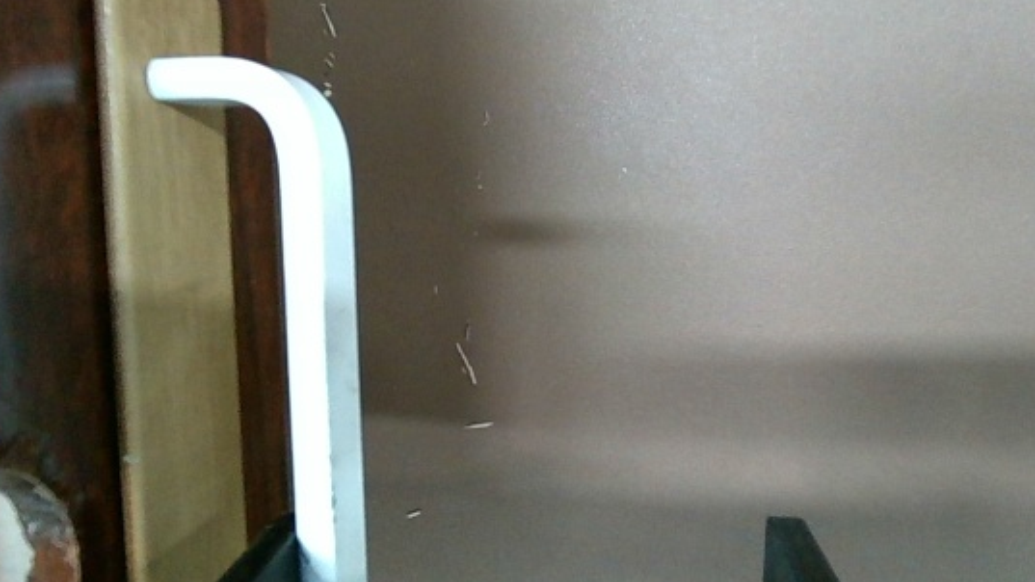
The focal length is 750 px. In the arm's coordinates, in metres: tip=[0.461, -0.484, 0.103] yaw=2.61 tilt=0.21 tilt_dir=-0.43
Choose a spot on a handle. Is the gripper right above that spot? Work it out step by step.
Handle: pixel (328, 359)
Where the gripper would land: (630, 386)
Gap right in the image ≈ -0.026 m
Gap up in the image ≈ 0.048 m
Image right, in the arm's axes = (cos(yaw), sin(yaw)) = (cos(2.61), sin(2.61)) = (-0.862, 0.507)
Image up, in the arm's axes = (-sin(yaw), cos(yaw)) = (-0.507, -0.862)
Move = gap right * image right + gap up * image up = -0.026 * (-0.862, 0.507) + 0.048 * (-0.507, -0.862) = (-0.002, -0.055) m
New position = tip + move = (0.461, -0.484) + (-0.002, -0.055) = (0.459, -0.539) m
Distance to move = sqrt((-0.002)^2 + (-0.055)^2) = 0.055 m
Lined up (within 0.02 m)? 0.055 >= 0.02, so no
